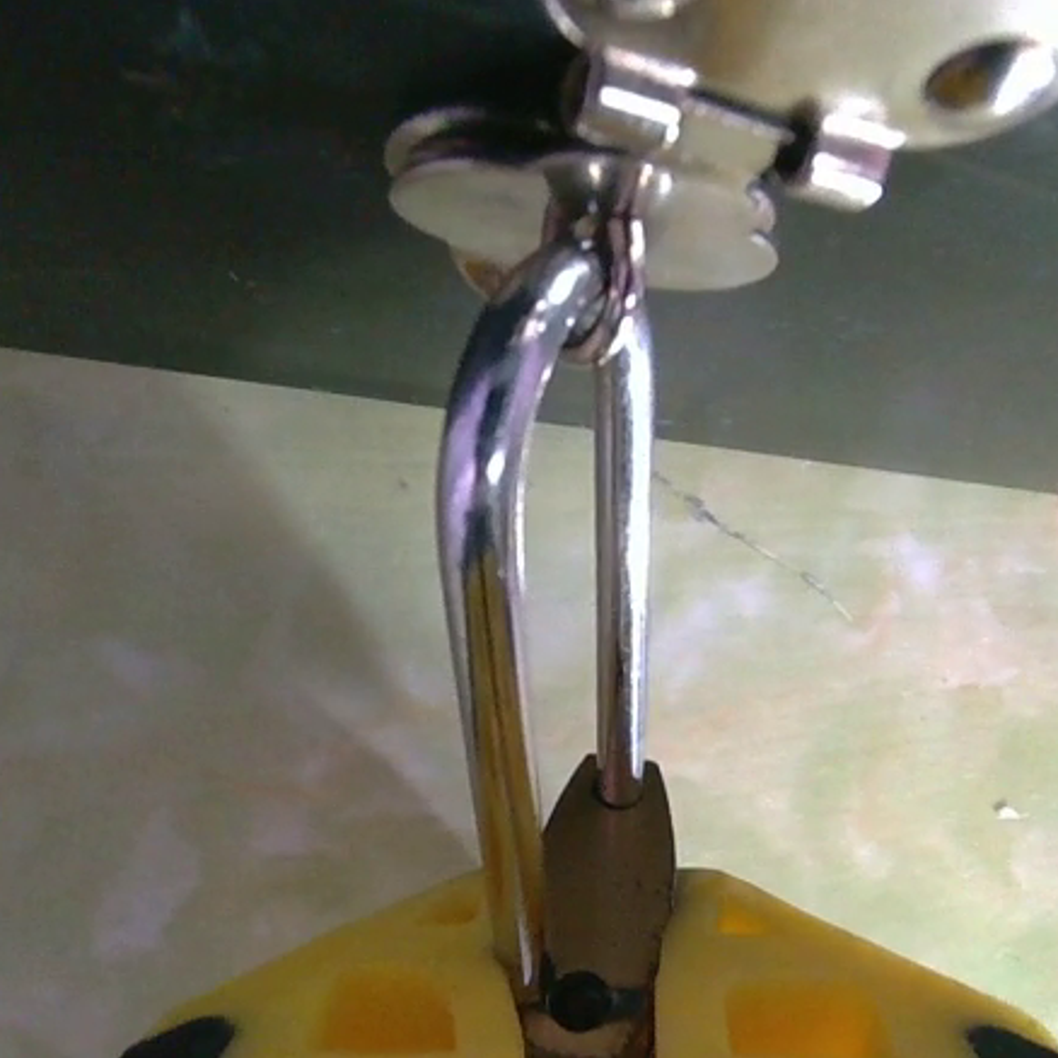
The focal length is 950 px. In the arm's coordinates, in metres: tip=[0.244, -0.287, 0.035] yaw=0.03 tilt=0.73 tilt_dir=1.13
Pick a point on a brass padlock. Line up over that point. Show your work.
Brass padlock: at (607, 873)
Where the gripper would land: (593, 866)
Offset right in the image ~ -0.004 m
Offset up in the image ~ 0.002 m
Image right, in the arm's axes = (cos(yaw), sin(yaw)) = (cos(0.03), sin(0.03)) = (1.000, 0.030)
Image up, in the arm's axes = (-sin(yaw), cos(yaw)) = (-0.030, 1.000)
Move = offset right * image right + offset up * image up = -0.004 * (1.000, 0.030) + 0.002 * (-0.030, 1.000) = (-0.004, 0.002) m
Target = tip + move = (0.244, -0.287) + (-0.004, 0.002) = (0.240, -0.285) m
Length of the move = sqrt((-0.004)**2 + 0.002**2) = 0.004 m
Already lined up (within 0.02 m)? 0.004 < 0.02, so yes
